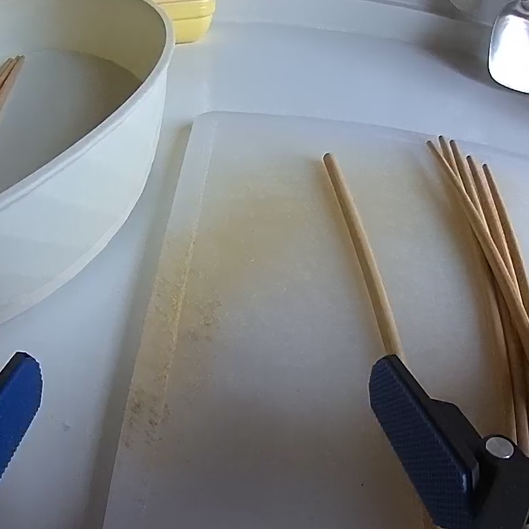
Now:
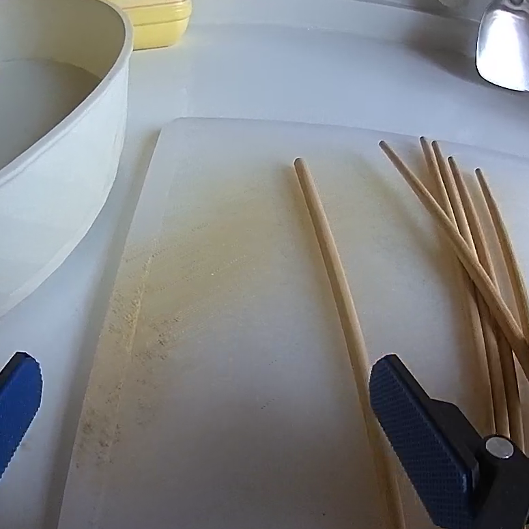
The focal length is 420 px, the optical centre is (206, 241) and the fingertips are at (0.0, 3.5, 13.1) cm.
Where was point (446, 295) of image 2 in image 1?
[468, 285]
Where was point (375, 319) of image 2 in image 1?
[404, 307]
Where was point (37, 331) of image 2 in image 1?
[79, 313]
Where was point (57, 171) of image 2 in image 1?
[111, 159]
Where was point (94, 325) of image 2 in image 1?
[137, 307]
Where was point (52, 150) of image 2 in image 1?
[102, 142]
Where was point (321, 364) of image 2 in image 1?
[355, 349]
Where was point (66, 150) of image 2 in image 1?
[116, 142]
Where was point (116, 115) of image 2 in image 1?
[158, 108]
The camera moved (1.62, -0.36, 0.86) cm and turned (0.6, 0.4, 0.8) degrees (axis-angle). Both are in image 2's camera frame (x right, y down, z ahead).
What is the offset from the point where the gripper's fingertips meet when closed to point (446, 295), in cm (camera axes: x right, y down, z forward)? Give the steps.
Same point in image 1: (468, 285)
Lens distortion: too large to triangulate
Estimated depth ≈ 16.3 cm
Right of the camera ≈ 10.6 cm
Down from the camera ≈ 2.4 cm
Offset = (right, down, depth) - fingertips = (10.6, 2.4, 16.3) - (0.0, 3.5, 13.1) = (10.6, -1.1, 3.2) cm
Between the fingers? no
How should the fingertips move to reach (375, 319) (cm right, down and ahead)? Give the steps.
Same point in image 1: (404, 307)
Lens distortion: too large to triangulate
Estimated depth ≈ 15.8 cm
Right of the camera ≈ 6.8 cm
Down from the camera ≈ 3.2 cm
Offset = (right, down, depth) - fingertips = (6.8, 3.2, 15.8) - (0.0, 3.5, 13.1) = (6.8, -0.3, 2.7) cm
Between the fingers? no
